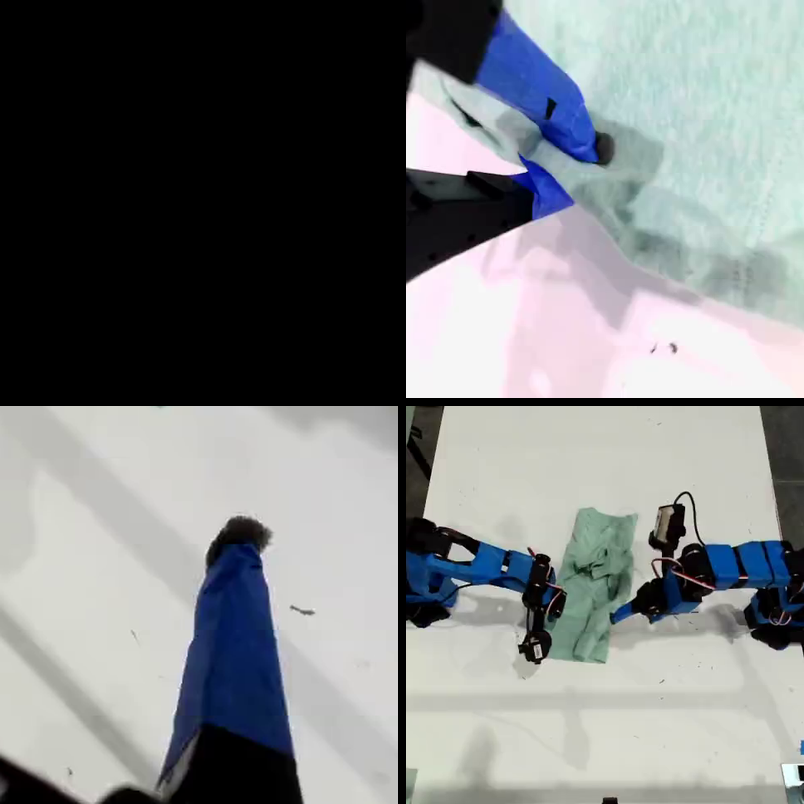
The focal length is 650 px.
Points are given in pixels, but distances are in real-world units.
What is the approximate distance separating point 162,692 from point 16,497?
0.129m

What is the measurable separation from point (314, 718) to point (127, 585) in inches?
4.43

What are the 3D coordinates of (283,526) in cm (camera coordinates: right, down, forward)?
(3.4, -3.1, 26.2)

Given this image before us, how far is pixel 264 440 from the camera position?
0.244m

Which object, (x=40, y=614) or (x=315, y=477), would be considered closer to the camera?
(x=315, y=477)

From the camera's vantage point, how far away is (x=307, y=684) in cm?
30.2

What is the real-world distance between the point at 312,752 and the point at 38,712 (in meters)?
0.205

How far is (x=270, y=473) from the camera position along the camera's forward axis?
0.824 ft

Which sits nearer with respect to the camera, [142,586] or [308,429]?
[308,429]

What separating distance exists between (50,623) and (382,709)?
195 millimetres

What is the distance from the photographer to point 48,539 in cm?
34.3

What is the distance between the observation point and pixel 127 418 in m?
0.272

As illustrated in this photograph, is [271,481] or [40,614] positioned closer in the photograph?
[271,481]

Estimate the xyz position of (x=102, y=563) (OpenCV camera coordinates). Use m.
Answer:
(-0.049, -0.021, 0.332)

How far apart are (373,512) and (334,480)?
0.061 ft

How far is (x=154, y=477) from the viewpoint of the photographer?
28.3cm

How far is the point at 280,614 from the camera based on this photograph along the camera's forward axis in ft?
0.943

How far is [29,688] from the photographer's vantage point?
435mm

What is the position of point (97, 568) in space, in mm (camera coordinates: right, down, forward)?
(-52, -19, 336)

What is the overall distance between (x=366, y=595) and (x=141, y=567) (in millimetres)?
113

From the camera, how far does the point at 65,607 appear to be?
14.50 inches
